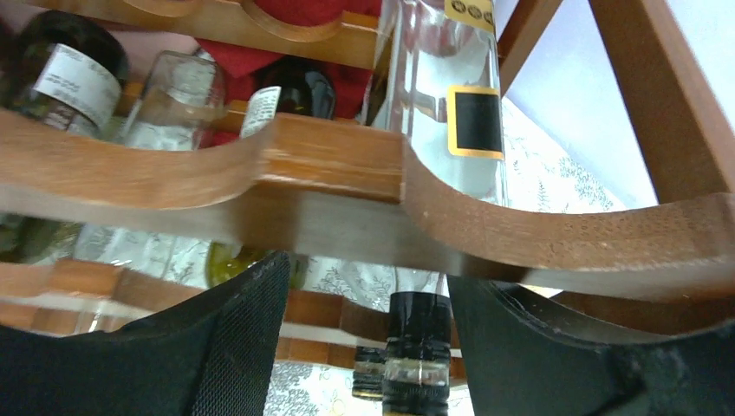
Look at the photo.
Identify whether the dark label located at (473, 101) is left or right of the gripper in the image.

right

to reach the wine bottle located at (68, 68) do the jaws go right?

no

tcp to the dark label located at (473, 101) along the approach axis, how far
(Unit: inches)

3.3 inches

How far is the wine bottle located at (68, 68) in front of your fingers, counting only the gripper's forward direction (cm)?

18.6 centimeters

